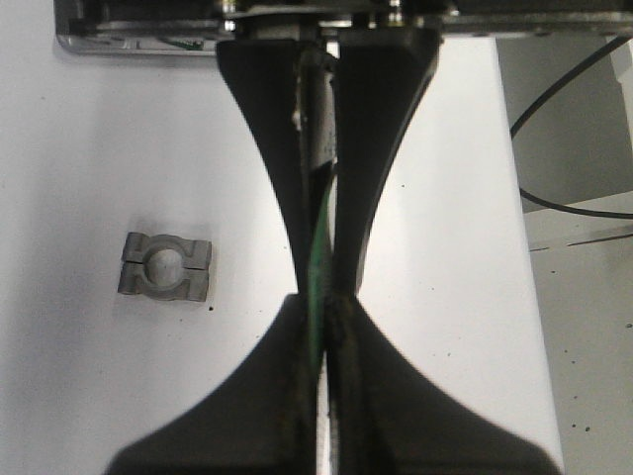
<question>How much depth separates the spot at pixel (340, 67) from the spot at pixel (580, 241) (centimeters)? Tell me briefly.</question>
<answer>It's 55.3 cm farther away.</answer>
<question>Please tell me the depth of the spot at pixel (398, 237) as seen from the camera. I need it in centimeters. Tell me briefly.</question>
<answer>Somewhere near 32.7 cm.</answer>
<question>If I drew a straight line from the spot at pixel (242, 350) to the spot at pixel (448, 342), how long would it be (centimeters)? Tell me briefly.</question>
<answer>About 13.0 cm, straight-line.</answer>
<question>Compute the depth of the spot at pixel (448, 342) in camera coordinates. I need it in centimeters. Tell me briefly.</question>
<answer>Somewhere near 30.9 cm.</answer>
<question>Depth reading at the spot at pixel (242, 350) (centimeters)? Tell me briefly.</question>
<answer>The camera is 30.1 cm from the spot at pixel (242, 350).</answer>
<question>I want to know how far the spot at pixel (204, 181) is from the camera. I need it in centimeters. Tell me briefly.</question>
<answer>I'd say 33.2 cm.</answer>
